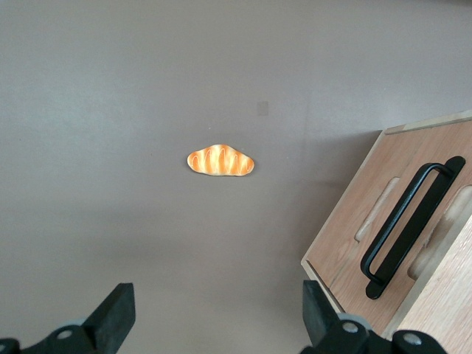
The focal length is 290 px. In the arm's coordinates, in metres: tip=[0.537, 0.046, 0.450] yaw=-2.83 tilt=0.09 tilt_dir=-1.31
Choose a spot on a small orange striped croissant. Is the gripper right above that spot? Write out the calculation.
Small orange striped croissant: at (217, 160)
Spot straight below the gripper: (230, 189)
Offset right in the image ≈ -0.024 m
Offset up in the image ≈ 0.062 m
Image right, in the arm's axes = (cos(yaw), sin(yaw)) = (cos(-2.83), sin(-2.83)) = (-0.952, -0.307)
Image up, in the arm's axes = (-sin(yaw), cos(yaw)) = (0.307, -0.952)
Move = offset right * image right + offset up * image up = -0.024 * (-0.952, -0.307) + 0.062 * (0.307, -0.952) = (0.042, -0.052) m
Target = tip + move = (0.537, 0.046) + (0.042, -0.052) = (0.579, -0.006) m
Distance to move = sqrt(0.042^2 + (-0.052)^2) = 0.067 m
Lined up (within 0.02 m)? 0.067 >= 0.02, so no
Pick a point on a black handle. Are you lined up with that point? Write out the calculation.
Black handle: at (450, 169)
Spot straight below the gripper: (230, 189)
Offset right in the image ≈ 0.275 m
Offset up in the image ≈ 0.048 m
Image right, in the arm's axes = (cos(yaw), sin(yaw)) = (cos(-2.83), sin(-2.83)) = (-0.952, -0.307)
Image up, in the arm's axes = (-sin(yaw), cos(yaw)) = (0.307, -0.952)
Move = offset right * image right + offset up * image up = 0.275 * (-0.952, -0.307) + 0.048 * (0.307, -0.952) = (-0.247, -0.130) m
Target = tip + move = (0.537, 0.046) + (-0.247, -0.130) = (0.290, -0.084) m
Distance to move = sqrt((-0.247)^2 + (-0.130)^2) = 0.279 m
Lined up (within 0.02 m)? 0.279 >= 0.02, so no
